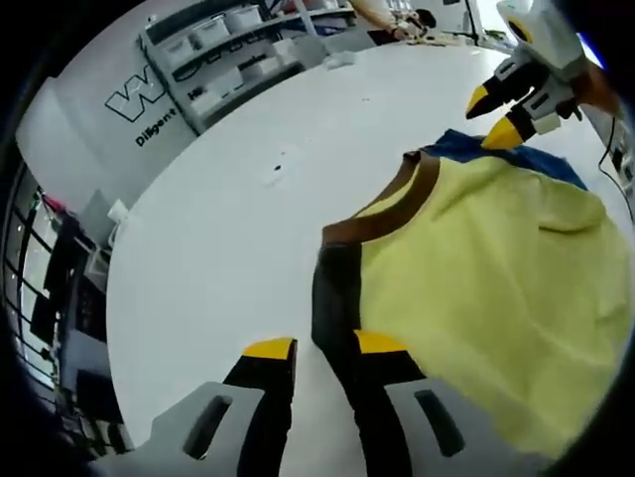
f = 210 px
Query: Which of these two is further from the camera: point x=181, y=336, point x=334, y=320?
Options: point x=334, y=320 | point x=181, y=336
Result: point x=181, y=336
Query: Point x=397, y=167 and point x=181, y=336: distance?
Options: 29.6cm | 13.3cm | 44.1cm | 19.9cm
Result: 29.6cm
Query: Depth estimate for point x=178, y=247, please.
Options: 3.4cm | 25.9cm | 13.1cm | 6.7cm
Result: 25.9cm
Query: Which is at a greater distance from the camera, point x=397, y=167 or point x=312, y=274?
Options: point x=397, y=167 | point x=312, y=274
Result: point x=397, y=167
